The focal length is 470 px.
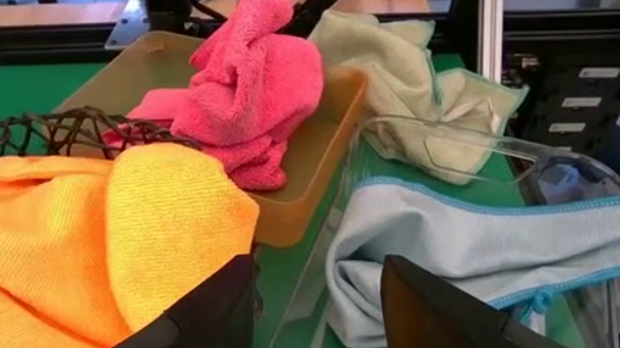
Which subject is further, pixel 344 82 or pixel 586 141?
pixel 586 141

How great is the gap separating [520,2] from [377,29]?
2.347m

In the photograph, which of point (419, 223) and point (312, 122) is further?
point (312, 122)

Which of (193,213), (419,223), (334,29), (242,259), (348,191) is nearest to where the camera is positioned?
(242,259)

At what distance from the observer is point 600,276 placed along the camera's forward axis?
0.912ft

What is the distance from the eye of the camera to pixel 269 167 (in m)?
0.424

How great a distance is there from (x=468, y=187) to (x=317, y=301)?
186mm

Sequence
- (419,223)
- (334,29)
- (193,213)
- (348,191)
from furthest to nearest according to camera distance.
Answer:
1. (334,29)
2. (348,191)
3. (419,223)
4. (193,213)

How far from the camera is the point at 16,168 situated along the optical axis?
0.270m

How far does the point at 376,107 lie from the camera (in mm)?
458

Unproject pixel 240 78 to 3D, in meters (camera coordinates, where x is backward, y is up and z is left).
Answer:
(-0.352, 0.072, 0.053)

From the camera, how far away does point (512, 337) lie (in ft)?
0.223

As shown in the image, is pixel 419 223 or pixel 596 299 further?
pixel 596 299

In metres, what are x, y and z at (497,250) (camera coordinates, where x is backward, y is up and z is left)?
(-0.308, -0.050, -0.118)

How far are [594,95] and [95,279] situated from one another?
2.113 feet

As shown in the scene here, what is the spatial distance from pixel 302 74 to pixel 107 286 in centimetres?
26.0

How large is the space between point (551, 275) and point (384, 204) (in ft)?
0.343

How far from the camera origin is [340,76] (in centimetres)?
47.2

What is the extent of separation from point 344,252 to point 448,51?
14.72 inches

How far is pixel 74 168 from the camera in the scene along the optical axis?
27.2 cm

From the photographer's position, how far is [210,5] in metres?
0.693

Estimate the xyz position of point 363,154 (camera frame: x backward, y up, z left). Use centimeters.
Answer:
(-46.6, 1.8, -5.0)

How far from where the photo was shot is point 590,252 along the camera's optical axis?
290mm
